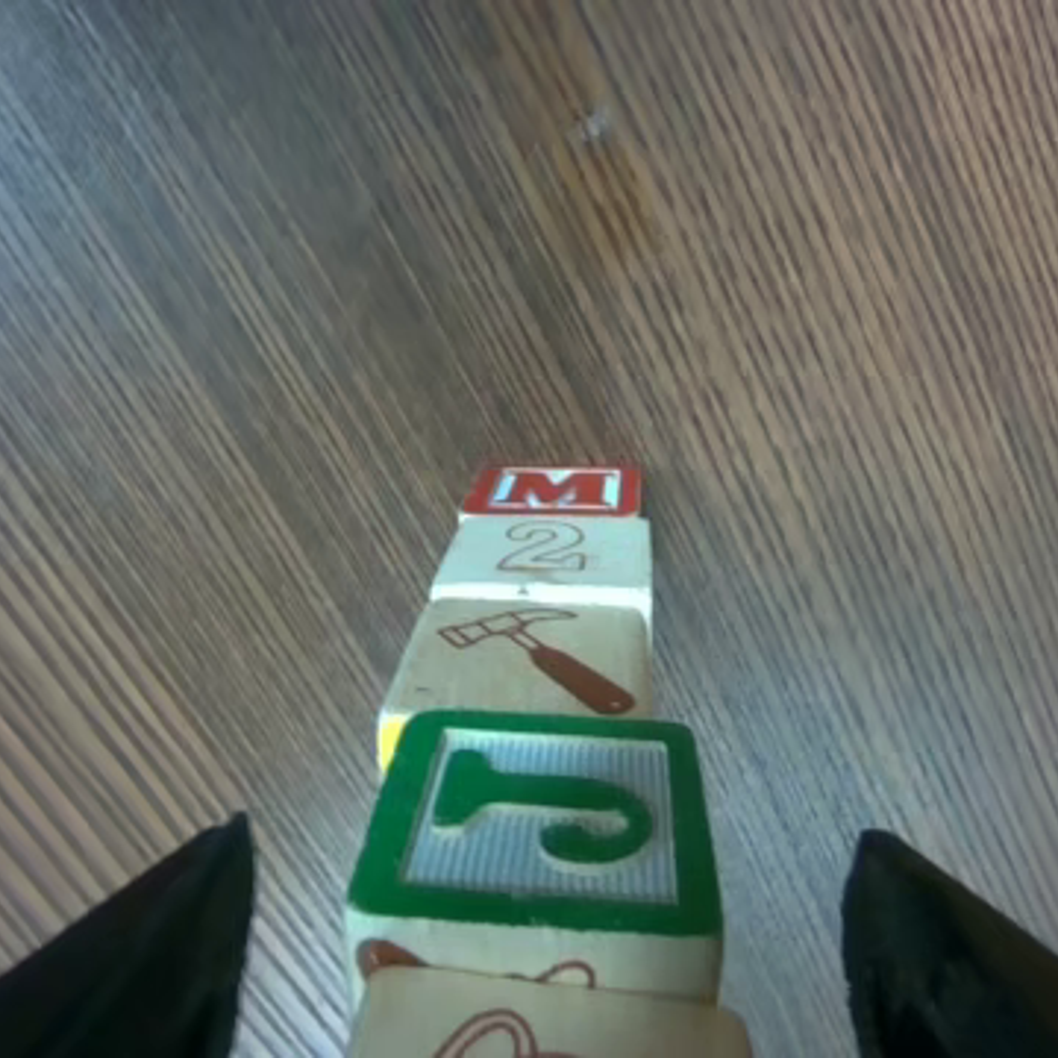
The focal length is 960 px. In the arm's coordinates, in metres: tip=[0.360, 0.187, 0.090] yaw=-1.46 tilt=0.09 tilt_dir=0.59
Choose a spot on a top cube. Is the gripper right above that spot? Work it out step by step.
Top cube: pixel (515, 489)
Spot straight below the gripper: (573, 527)
Error right in the image ≈ -0.011 m
Error up in the image ≈ 0.012 m
Image right, in the arm's axes = (cos(yaw), sin(yaw)) = (cos(-1.46), sin(-1.46)) = (0.111, -0.994)
Image up, in the arm's axes = (-sin(yaw), cos(yaw)) = (0.994, 0.111)
Move = error right × image right + error up × image up = -0.011 × (0.111, -0.994) + 0.012 × (0.994, 0.111) = (0.011, 0.012) m
New position = tip + move = (0.360, 0.187) + (0.011, 0.012) = (0.371, 0.199) m
Length of the move = √(0.011² + 0.012²) = 0.016 m
Lined up (within 0.02 m)? 0.016 < 0.02, so yes
